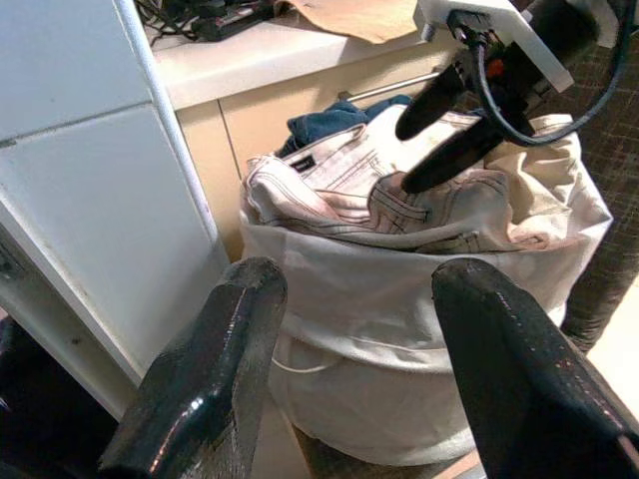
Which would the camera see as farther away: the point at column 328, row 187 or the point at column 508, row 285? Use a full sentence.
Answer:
Looking at the point at column 328, row 187 and the point at column 508, row 285, the one further back is the point at column 328, row 187.
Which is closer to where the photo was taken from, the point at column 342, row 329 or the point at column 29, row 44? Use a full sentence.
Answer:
In this photo, of the point at column 342, row 329 and the point at column 29, row 44, the one closer to the camera is the point at column 29, row 44.
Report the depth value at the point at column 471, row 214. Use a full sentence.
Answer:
The picture puts the point at column 471, row 214 at a depth of 265 mm.
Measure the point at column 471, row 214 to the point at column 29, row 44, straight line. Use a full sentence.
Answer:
Measured in 3D, the distance from the point at column 471, row 214 to the point at column 29, row 44 is 269 mm.
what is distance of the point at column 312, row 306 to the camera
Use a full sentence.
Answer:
The camera is separated from the point at column 312, row 306 by 298 mm.
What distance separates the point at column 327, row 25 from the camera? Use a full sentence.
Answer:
The estimated depth of the point at column 327, row 25 from the camera is 590 mm.
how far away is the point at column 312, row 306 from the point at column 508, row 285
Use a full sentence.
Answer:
The direct distance between the point at column 508, row 285 and the point at column 312, row 306 works out to 228 mm.
